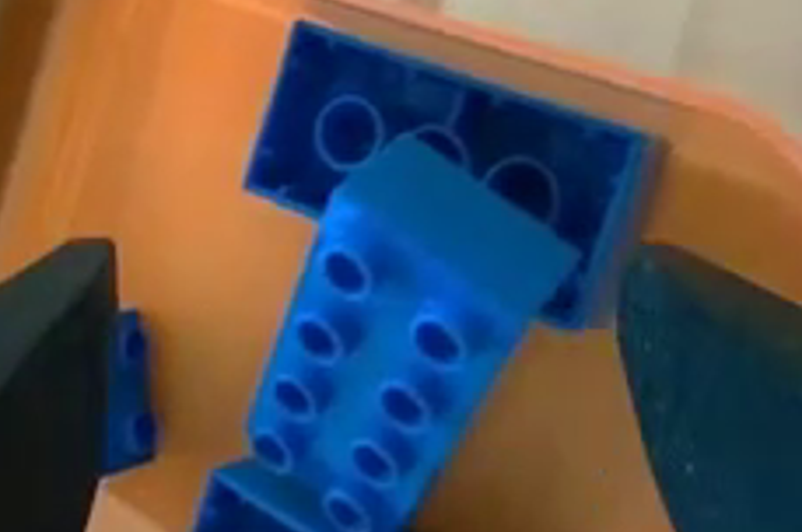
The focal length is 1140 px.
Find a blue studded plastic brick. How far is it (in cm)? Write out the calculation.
Location: (436, 271)
Opposite edges: (302, 284), (477, 402)
Size in the image = sqrt((477 - 302)^2 + (402 - 284)^2) = 211 px
True size: about 3.1 cm
Depth = focal length * true size / size in the image = 1140 * 3.1 / 211 = 16.7 cm
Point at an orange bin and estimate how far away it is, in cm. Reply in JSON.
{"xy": [22, 50], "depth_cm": 25.7}
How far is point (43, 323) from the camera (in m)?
0.084
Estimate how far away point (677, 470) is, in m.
0.095
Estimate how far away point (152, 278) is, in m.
0.241
